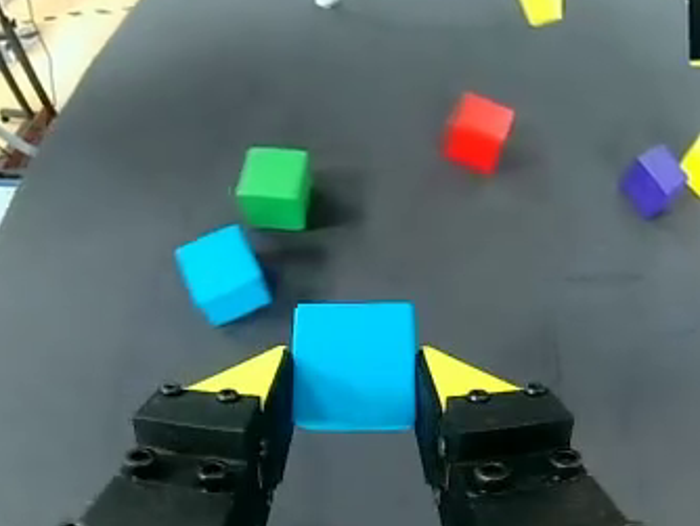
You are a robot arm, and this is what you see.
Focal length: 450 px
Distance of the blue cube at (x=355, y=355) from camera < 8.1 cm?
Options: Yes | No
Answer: No
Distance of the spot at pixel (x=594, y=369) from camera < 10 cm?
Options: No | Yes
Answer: No
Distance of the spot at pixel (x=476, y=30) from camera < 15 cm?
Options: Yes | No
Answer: No
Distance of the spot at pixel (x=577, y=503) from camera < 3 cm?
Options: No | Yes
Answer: No
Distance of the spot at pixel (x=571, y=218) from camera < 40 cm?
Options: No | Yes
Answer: Yes
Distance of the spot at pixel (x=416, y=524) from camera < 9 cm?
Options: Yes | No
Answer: No
